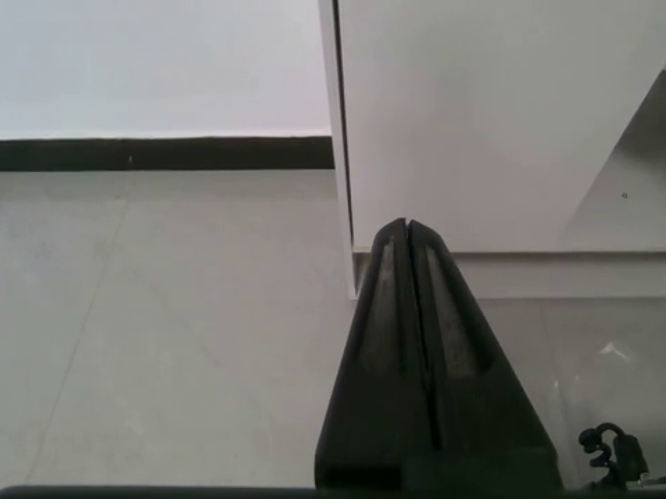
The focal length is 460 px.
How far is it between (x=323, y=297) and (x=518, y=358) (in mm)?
257

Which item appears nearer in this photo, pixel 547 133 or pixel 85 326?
pixel 547 133

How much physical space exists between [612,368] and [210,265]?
0.536m

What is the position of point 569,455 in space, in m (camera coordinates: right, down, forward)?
(0.264, 0.230, 0.481)

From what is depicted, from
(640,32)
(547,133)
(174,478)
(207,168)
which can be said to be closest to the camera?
(640,32)

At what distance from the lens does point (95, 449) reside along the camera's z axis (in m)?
0.519

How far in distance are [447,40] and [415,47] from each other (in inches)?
0.80

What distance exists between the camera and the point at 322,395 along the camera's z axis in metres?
0.535

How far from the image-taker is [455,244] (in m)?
0.474

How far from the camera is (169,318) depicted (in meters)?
0.600

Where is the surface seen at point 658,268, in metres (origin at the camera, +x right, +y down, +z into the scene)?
(0.435, 0.025, 0.571)

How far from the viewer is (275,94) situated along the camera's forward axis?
618 mm

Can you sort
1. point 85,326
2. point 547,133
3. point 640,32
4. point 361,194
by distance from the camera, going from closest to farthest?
point 640,32
point 547,133
point 361,194
point 85,326

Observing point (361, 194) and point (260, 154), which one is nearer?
point (361, 194)

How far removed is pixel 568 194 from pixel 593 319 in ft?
0.805

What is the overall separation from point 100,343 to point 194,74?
36.0 centimetres

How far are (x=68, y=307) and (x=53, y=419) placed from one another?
145 millimetres

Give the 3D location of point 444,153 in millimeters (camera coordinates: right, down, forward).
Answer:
(91, -78, 364)

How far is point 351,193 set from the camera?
40.8 cm

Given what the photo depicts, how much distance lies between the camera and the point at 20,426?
540 millimetres

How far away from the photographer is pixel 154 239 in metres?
0.667

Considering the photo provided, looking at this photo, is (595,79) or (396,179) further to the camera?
(396,179)

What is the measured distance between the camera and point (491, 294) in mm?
578
